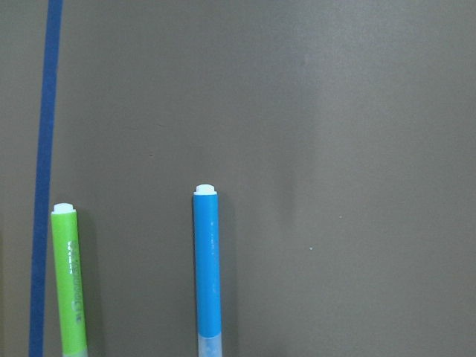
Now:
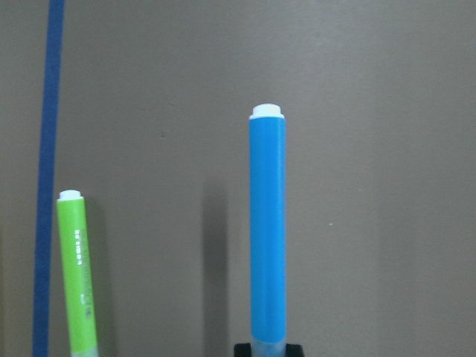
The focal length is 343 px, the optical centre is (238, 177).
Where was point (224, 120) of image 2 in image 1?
[210, 140]
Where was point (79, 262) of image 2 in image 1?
[71, 272]
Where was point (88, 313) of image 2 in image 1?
[78, 318]
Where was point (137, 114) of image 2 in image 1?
[127, 132]
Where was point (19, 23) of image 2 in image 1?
[19, 42]
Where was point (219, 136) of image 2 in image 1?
[204, 155]
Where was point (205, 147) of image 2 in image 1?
[191, 166]
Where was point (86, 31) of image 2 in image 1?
[81, 51]
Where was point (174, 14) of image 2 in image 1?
[165, 35]
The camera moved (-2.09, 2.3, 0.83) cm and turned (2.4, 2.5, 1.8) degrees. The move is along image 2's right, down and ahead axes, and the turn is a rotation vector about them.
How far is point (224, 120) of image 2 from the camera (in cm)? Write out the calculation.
Same point in image 1: (210, 140)
Lens distortion: small
With the camera's turn undone = (210, 140) rotated by (-2.4, -2.5, -1.8) degrees = (194, 155)
Shift in y = 155 - 120 = 35 px
Pixels from centre = 155 - 177 = -22 px
Depth = (focal length * move down - pixels from centre * move ahead) / shift = (343 * 2.3 - (-22) * 0.83) / 35 = (788.9 - (-18.26)) / 35 = 807.16 / 35 = 23.1 cm
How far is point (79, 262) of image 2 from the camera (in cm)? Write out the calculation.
Same point in image 1: (71, 272)
Lens distortion: small
With the camera's turn undone = (71, 272) rotated by (-2.4, -2.5, -1.8) degrees = (53, 296)
Shift in y = 296 - 262 = 34 px
Pixels from centre = 296 - 177 = 119 px
Depth = (focal length * move down - pixels from centre * move ahead) / shift = (343 * 2.3 - 119 * 0.83) / 34 = (788.9 - 98.77) / 34 = 690.13 / 34 = 20.3 cm
